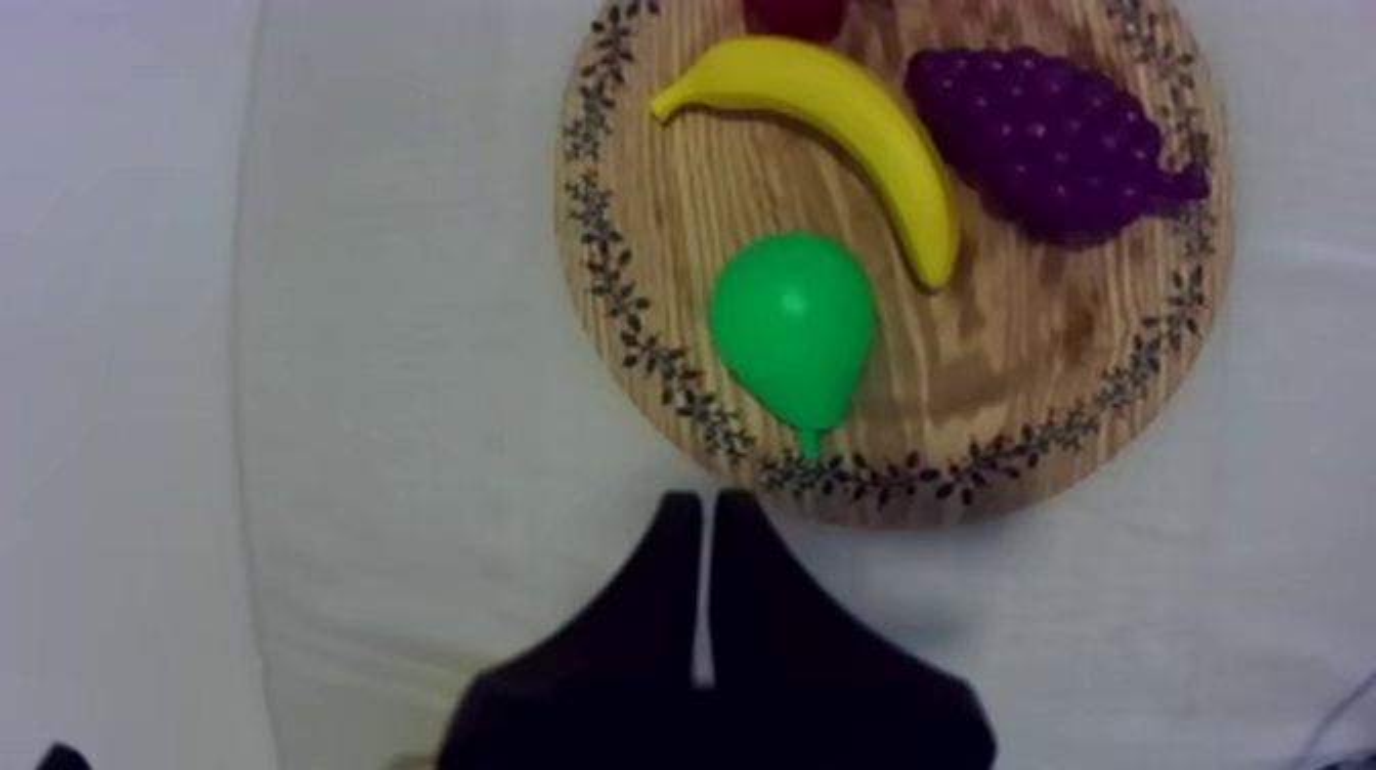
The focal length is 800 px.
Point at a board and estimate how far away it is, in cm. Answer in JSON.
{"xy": [1028, 361], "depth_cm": 33.6}
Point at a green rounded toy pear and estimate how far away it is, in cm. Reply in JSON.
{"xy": [791, 316], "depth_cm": 30.6}
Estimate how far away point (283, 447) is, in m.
0.455
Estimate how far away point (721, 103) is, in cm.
34.2
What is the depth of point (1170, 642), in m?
0.332
